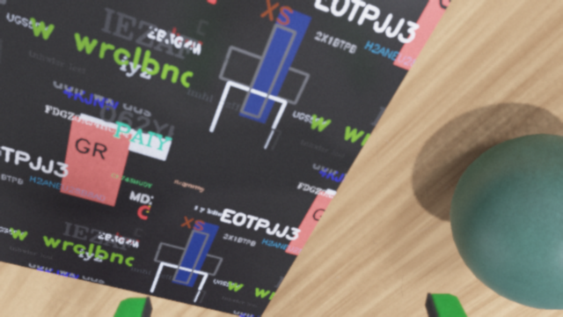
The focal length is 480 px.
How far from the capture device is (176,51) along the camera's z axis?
158mm

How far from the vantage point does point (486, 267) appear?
0.566 ft

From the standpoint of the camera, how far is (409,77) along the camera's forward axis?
186 mm

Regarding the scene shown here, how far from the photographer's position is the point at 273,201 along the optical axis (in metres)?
0.20

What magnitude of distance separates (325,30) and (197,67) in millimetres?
44

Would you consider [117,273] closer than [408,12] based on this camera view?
No

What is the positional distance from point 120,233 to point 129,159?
41 mm

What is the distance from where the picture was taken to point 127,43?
15.6 centimetres

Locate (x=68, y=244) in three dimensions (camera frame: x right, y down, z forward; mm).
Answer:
(-93, 37, 209)

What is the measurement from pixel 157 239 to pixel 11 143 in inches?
2.70

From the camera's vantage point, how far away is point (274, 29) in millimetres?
154

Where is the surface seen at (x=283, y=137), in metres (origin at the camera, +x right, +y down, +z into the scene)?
(0.001, -0.008, 0.178)

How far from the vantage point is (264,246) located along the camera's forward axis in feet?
0.70

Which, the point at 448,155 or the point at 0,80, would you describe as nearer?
the point at 0,80

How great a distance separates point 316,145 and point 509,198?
70 millimetres

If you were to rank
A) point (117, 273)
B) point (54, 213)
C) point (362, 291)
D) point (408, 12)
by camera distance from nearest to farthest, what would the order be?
point (408, 12) < point (54, 213) < point (117, 273) < point (362, 291)

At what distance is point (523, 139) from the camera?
0.18 meters

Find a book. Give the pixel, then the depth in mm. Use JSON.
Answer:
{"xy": [188, 134], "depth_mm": 177}

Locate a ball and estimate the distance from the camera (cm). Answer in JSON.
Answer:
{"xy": [514, 220], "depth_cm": 16.1}
